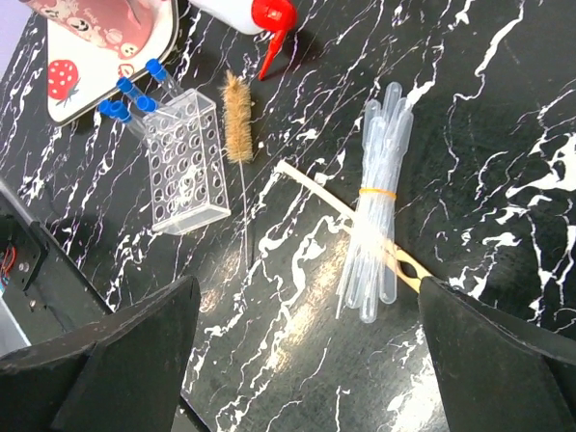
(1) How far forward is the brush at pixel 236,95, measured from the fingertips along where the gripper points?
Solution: ~10.5 inches
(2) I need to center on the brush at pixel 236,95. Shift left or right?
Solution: left
